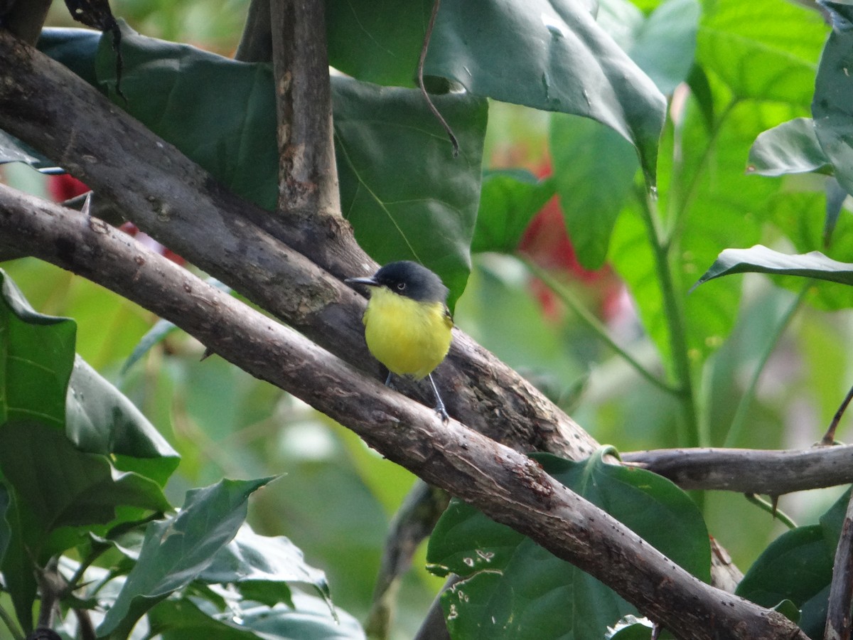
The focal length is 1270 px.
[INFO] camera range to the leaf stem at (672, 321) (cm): 59.3
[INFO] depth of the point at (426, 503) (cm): 54.9
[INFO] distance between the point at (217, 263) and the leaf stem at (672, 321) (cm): 25.7
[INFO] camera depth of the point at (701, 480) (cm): 46.3
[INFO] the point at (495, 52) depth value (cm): 41.7
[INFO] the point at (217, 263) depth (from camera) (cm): 41.4
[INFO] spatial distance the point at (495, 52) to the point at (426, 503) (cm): 21.4
